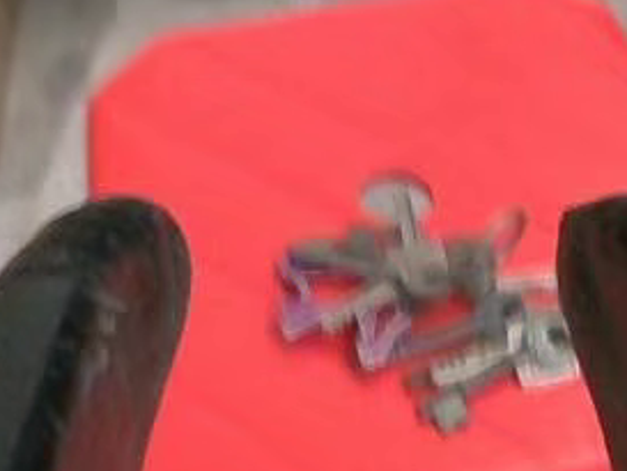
<question>Estimate depth: the spot at x=437, y=279.</question>
<answer>355 mm</answer>
<question>Estimate depth: the keys at pixel x=421, y=302.</question>
<answer>353 mm</answer>
<question>Estimate depth: the spot at x=430, y=168.</question>
<answer>399 mm</answer>
<question>Estimate depth: the spot at x=529, y=37.</question>
<answer>448 mm</answer>
<question>Estimate depth: the spot at x=357, y=322.</question>
<answer>352 mm</answer>
<question>Estimate depth: the spot at x=494, y=8.</question>
<answer>463 mm</answer>
<question>Does the spot at x=290, y=136 fall at a range of less than 900 mm from the camera?</question>
<answer>yes</answer>
<question>What is the Euclidean distance between the keys at pixel x=421, y=302 and the spot at x=430, y=168?</question>
<answer>72 mm</answer>
